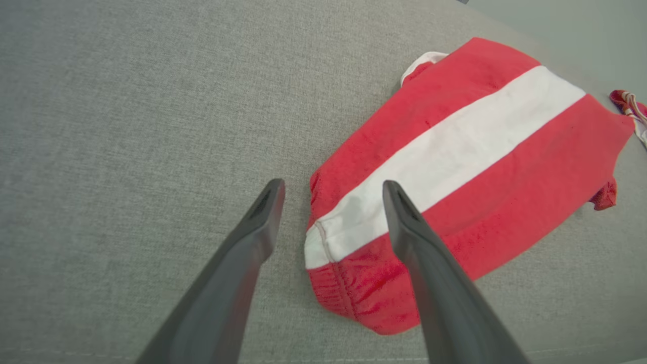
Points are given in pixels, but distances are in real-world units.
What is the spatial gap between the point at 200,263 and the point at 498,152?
6.92 inches

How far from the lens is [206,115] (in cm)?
14.8

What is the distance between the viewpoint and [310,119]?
0.17m

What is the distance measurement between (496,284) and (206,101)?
231mm

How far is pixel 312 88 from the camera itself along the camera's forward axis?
0.18m

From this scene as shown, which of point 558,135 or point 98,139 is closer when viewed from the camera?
point 98,139

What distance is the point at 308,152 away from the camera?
0.16 metres

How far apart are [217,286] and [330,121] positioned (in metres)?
0.13

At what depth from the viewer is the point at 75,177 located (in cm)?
11.7

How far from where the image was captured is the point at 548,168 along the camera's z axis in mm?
160

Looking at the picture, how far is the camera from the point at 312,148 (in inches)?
6.32

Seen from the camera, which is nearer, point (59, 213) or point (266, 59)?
point (59, 213)

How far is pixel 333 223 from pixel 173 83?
0.13m

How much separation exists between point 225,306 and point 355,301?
0.07 m

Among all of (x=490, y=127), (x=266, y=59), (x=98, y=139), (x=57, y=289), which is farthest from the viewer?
(x=266, y=59)

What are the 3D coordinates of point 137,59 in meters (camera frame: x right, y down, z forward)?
(-0.117, -0.071, 0.150)

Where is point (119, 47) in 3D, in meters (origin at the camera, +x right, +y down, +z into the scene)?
(-0.131, -0.080, 0.150)

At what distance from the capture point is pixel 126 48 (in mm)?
151

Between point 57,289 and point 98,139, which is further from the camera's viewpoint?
point 98,139

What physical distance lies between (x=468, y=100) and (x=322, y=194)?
0.353ft

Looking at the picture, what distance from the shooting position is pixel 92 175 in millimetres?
119

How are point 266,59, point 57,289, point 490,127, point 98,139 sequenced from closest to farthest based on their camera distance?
point 57,289
point 98,139
point 490,127
point 266,59

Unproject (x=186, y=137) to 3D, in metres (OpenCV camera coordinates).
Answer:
(-0.079, -0.020, 0.140)
